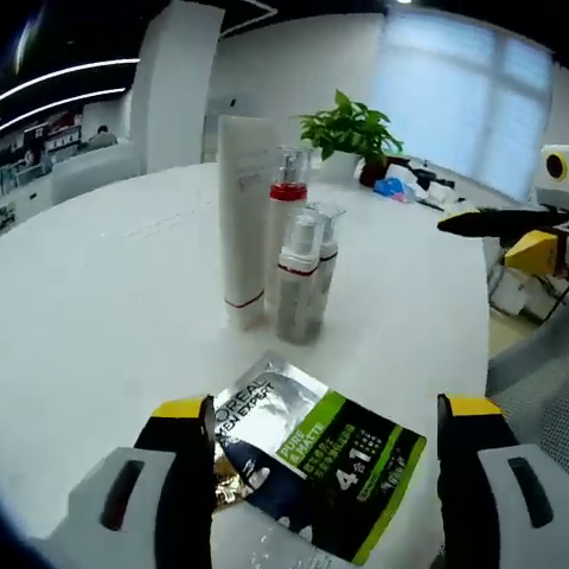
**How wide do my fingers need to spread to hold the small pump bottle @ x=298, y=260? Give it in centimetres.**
2.7 cm

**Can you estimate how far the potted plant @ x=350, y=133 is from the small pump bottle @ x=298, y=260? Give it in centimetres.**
78.4 cm

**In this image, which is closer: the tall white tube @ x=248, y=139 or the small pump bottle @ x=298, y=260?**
the tall white tube

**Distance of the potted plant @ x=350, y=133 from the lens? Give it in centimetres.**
74.5 cm

